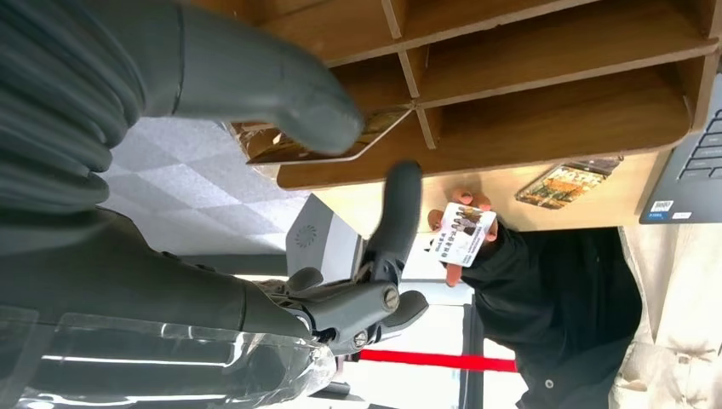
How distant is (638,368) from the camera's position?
1.987ft

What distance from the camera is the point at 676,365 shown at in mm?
590

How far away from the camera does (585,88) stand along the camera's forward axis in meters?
0.159

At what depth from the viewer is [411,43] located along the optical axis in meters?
0.144

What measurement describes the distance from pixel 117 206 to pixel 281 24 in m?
3.658

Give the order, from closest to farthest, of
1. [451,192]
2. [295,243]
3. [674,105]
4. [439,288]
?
[674,105], [451,192], [295,243], [439,288]

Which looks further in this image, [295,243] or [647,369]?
[295,243]

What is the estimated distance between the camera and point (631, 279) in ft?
2.011

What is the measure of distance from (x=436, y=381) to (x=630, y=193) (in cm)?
370.0

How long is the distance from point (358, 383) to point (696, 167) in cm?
413.8

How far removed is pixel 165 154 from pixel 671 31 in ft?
7.989

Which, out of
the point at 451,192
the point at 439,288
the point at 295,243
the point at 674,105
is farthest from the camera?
the point at 439,288

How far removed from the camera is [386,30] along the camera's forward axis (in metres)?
0.153

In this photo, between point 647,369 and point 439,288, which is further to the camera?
point 439,288

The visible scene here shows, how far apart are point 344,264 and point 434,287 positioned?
103.55 inches

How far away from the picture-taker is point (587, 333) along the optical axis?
23.96 inches

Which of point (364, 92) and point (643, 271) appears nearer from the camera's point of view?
point (364, 92)

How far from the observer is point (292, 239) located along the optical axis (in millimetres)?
1430

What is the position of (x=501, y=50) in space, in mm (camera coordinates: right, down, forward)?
(60, -67, 154)

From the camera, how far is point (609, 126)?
0.146m

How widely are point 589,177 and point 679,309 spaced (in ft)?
1.291

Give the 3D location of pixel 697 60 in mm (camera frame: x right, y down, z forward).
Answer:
(117, -51, 126)

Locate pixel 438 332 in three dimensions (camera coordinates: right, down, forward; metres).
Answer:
(0.833, 1.299, 3.859)
